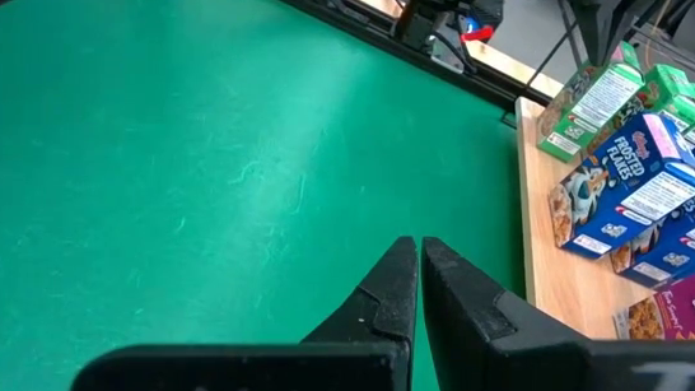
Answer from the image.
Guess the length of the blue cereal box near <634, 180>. About 12.8 centimeters
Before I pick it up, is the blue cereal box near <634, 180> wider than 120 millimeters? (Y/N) N
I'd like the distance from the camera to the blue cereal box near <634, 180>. About 32.4 centimeters
